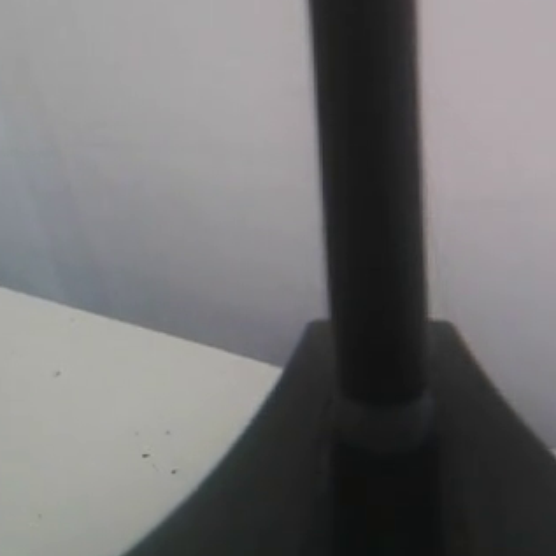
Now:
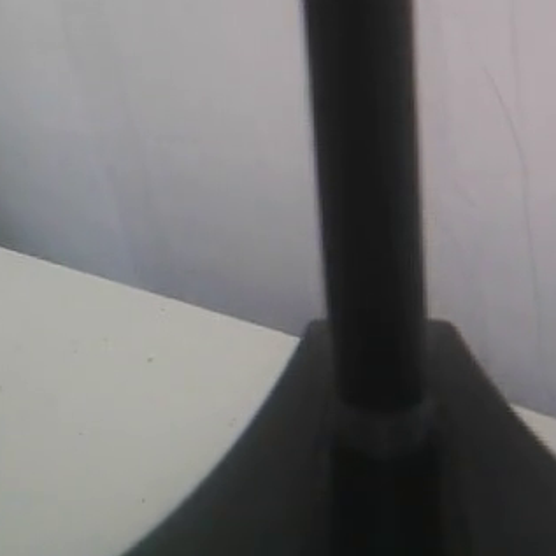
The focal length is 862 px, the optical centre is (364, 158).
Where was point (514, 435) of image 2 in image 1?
on the gripper
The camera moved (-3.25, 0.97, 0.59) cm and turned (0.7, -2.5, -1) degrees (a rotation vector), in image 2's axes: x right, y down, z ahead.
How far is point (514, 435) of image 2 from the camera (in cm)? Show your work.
Same point in image 1: it moves with the camera, so can't triangulate
Depth ≈ 8.7 cm
